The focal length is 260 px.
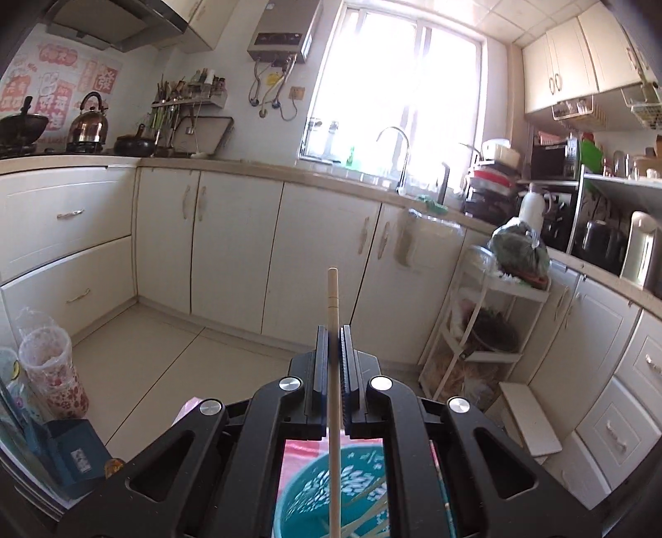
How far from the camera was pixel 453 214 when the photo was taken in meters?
0.897

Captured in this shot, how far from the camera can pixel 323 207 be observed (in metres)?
0.938

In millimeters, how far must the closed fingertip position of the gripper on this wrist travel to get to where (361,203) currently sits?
850

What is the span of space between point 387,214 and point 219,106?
4.116 ft

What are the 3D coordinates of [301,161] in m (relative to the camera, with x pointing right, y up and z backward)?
(-0.160, 0.634, -1.406)

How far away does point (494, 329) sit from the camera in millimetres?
880

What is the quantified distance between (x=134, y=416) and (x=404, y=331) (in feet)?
3.707

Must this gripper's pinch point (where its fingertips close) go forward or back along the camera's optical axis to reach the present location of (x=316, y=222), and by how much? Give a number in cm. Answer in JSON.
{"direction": "forward", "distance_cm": 82.5}

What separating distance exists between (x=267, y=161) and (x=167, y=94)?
88.8 centimetres

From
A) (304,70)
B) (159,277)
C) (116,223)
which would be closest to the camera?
(116,223)

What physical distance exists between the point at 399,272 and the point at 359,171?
0.736 meters

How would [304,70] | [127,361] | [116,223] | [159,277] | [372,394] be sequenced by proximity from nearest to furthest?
1. [372,394]
2. [127,361]
3. [116,223]
4. [159,277]
5. [304,70]

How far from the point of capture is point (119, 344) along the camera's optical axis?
80.8 centimetres

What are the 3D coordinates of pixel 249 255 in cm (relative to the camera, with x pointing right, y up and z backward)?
(-32.6, 5.5, -100.7)

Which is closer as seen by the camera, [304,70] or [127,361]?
[127,361]

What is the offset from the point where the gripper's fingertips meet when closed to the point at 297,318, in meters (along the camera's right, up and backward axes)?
(-0.134, -0.180, -0.946)

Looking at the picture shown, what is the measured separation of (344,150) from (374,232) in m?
0.743

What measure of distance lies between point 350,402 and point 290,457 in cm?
28.2

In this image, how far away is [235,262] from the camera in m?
1.017

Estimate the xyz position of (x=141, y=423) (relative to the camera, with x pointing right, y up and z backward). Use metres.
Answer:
(-0.615, -0.505, -0.545)

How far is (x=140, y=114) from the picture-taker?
43.37 inches

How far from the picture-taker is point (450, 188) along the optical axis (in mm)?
1433

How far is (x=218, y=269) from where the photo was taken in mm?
1030

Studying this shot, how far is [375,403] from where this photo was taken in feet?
0.245

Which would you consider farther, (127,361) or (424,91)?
(424,91)

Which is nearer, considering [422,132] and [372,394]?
[372,394]

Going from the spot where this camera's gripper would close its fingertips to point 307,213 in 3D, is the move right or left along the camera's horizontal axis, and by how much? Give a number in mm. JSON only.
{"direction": "left", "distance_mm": 82}
